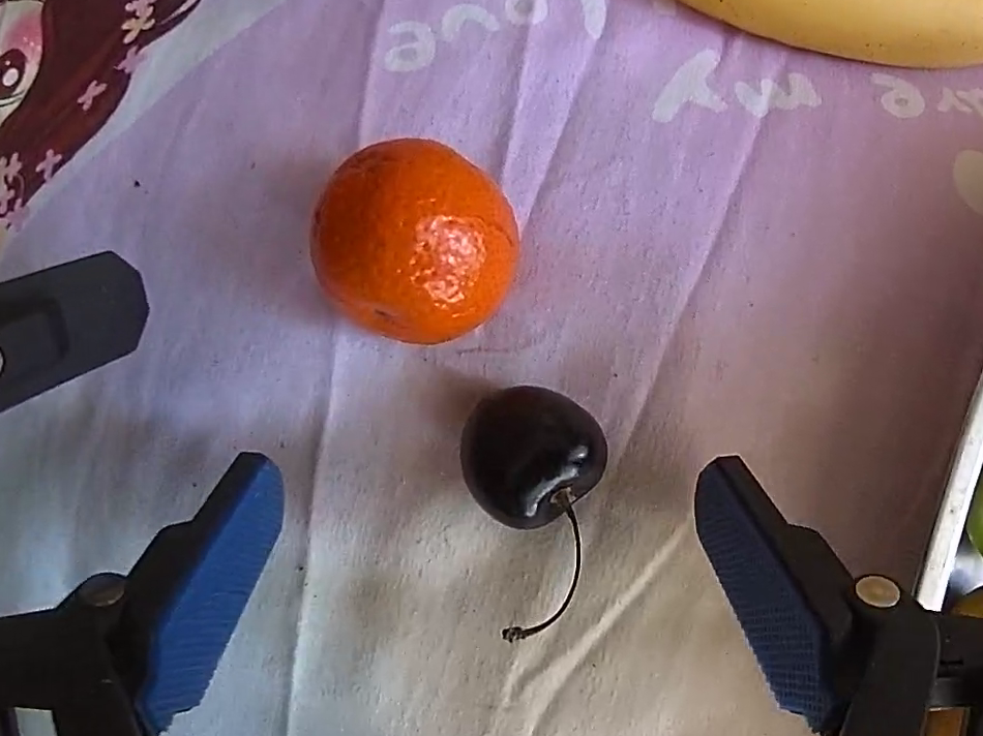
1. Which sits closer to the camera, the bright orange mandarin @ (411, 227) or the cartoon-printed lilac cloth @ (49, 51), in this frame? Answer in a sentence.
When the bright orange mandarin @ (411, 227) and the cartoon-printed lilac cloth @ (49, 51) are compared by distance to the camera, the closer is the bright orange mandarin.
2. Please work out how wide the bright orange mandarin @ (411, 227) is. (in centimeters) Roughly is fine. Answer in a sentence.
Side to side, the width of the bright orange mandarin @ (411, 227) is about 4 cm.
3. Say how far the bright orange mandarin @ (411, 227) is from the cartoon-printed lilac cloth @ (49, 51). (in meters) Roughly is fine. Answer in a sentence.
The 3D distance between the bright orange mandarin @ (411, 227) and the cartoon-printed lilac cloth @ (49, 51) comes to 0.16 m.
